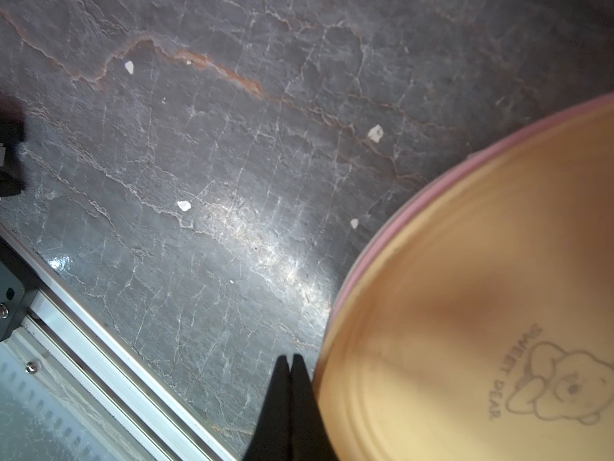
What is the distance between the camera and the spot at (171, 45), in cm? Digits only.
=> 13.5
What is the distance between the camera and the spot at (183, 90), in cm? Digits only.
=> 13.9
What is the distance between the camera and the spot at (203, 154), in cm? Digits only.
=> 14.5
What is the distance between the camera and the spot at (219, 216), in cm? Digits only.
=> 15.2
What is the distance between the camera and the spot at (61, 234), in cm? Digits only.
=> 17.2
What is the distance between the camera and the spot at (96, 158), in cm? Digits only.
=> 15.5
